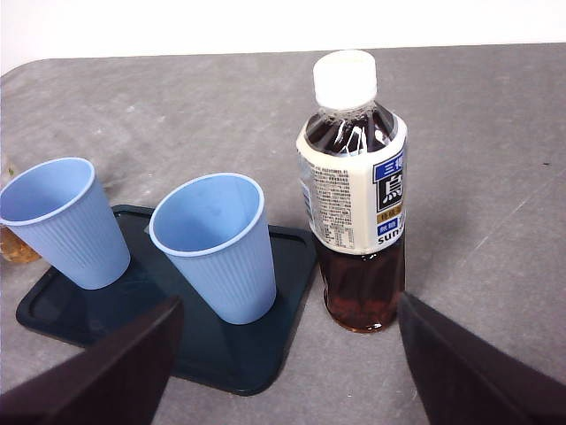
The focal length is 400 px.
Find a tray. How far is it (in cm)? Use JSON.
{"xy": [236, 359], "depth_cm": 31.0}
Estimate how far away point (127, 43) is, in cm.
77.8
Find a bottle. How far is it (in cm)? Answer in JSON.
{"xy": [352, 142], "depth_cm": 20.0}
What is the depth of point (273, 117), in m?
0.560
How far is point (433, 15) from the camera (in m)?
0.597
